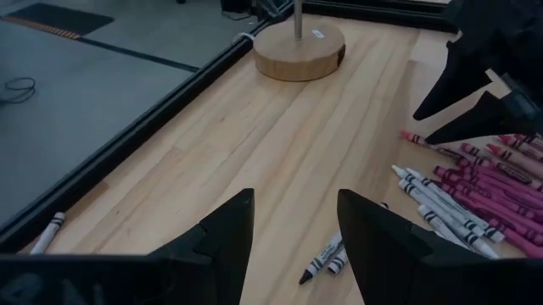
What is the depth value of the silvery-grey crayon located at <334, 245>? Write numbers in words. twenty-two centimetres
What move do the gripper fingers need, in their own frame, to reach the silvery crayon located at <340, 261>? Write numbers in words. right: four centimetres, then down: ten centimetres, then forward: eight centimetres
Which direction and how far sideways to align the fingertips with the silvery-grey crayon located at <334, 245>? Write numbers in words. right: four centimetres
